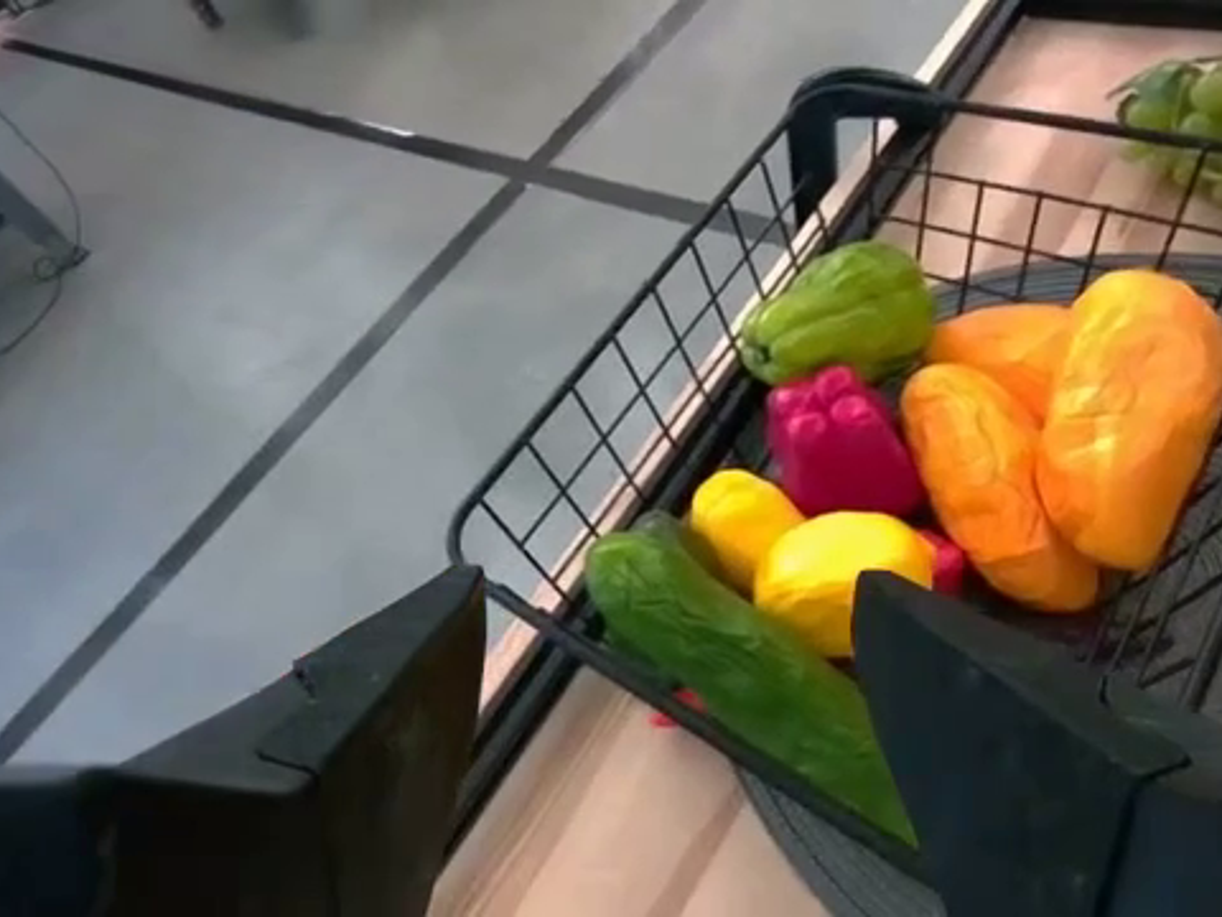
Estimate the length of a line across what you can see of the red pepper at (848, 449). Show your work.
True size ≈ 5.5 cm
Endpoints: (777, 479), (897, 430)
Size in pixels = √((897 - 777)² + (479 - 430)²) = 130 px
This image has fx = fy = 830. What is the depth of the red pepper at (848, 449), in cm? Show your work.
Distance from the camera = focal length × true size / size in pixels = 830 × 5.5 / 130 = 35.1 cm
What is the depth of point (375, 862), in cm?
6.8
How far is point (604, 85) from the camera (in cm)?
219.5
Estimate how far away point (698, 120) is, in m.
1.990
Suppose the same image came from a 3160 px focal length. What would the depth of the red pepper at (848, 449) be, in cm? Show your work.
Distance from the camera = focal length × true size / size in pixels = 3160 × 5.5 / 130 = 133.7 cm
